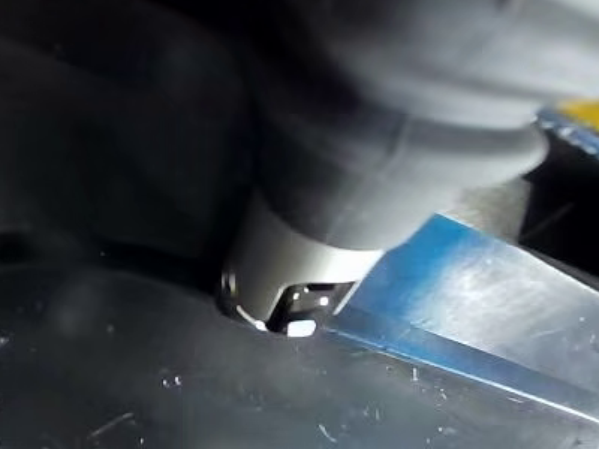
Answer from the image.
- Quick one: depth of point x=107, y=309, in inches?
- About 4in from the camera.
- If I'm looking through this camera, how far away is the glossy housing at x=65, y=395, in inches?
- 4in or so.
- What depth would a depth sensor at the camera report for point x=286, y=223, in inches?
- The depth is 4in.
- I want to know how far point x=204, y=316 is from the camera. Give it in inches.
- That's 4in.
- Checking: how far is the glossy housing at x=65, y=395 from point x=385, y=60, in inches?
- Estimated: 4in.
